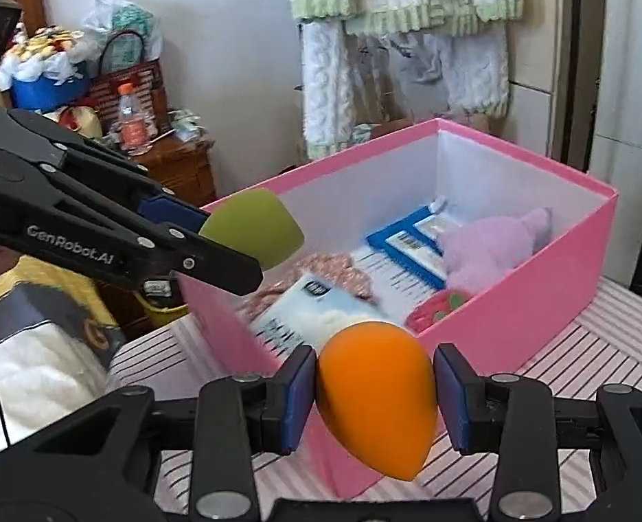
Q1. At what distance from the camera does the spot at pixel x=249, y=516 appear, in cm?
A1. Approx. 6.2 cm.

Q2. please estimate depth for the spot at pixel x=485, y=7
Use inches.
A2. Approx. 39.7 in.

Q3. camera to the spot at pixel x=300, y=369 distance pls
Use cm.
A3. Approx. 13.6 cm.

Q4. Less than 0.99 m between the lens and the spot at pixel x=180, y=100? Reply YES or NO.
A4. NO.

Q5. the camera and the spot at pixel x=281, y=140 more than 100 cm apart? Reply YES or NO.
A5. YES.

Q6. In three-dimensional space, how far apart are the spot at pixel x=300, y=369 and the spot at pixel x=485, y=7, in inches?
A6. Approx. 44.1 in.

